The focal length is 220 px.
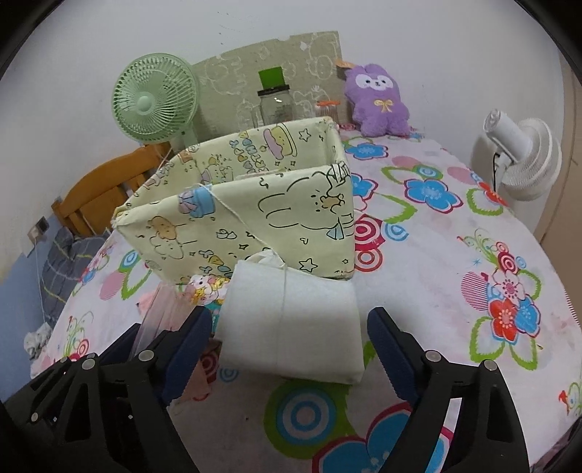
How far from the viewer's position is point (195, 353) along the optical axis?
0.281 feet

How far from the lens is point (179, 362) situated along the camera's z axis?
71mm

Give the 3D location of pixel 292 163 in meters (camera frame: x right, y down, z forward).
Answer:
(0.004, -0.101, 0.249)

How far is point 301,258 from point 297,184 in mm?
59

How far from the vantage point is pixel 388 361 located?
0.267 ft

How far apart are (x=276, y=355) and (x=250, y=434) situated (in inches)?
2.43

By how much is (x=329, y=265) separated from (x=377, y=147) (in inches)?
12.38

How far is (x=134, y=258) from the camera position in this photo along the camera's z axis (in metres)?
0.27

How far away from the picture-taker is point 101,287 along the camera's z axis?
0.796 feet

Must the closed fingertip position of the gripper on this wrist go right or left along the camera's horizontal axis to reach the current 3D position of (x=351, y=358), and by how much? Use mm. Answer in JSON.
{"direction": "right", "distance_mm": 34}

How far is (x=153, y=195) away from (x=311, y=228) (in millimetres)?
169

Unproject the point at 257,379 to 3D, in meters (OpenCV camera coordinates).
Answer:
(-0.021, 0.087, 0.131)

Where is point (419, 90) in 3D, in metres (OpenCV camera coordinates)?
(0.360, -0.441, 0.426)

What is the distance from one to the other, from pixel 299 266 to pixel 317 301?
0.04 meters

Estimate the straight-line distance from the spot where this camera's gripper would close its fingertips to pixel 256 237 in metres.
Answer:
0.05

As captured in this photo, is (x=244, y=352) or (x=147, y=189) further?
(x=147, y=189)

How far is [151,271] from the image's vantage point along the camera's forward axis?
0.788 feet

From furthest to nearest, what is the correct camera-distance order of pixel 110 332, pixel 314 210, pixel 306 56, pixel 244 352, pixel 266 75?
pixel 306 56, pixel 266 75, pixel 110 332, pixel 314 210, pixel 244 352

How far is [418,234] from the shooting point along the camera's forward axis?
0.629 ft

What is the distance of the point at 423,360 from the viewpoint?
0.06m

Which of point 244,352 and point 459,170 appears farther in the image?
point 459,170

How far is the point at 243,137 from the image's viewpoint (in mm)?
237

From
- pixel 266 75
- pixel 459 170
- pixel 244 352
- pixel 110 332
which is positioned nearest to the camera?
pixel 244 352

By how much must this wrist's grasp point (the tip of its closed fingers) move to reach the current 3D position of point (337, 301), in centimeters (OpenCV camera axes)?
(2.8, -0.5, 0.1)

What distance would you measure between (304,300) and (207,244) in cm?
8.3

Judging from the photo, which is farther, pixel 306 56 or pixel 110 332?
pixel 306 56

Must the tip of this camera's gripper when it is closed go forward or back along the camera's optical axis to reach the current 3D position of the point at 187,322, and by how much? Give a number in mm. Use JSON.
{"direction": "back", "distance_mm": 38}
